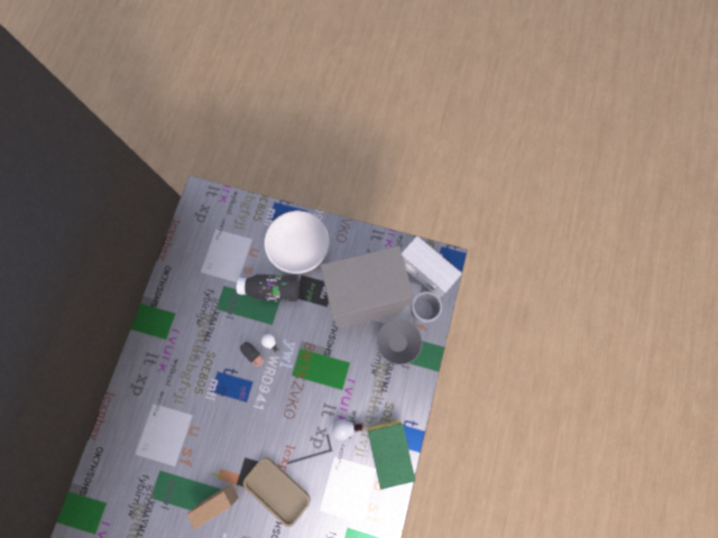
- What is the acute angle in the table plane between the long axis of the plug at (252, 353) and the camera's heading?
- 46°
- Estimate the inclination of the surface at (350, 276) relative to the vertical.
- 90°
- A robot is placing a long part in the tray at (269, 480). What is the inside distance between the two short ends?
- 4 in
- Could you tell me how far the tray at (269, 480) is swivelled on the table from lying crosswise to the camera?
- 40°
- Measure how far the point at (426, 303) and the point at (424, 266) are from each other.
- 3 in
